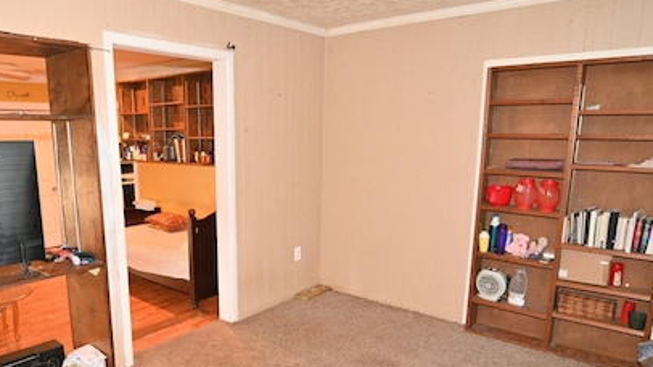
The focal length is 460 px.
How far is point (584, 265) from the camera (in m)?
3.299
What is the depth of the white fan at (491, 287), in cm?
364.1
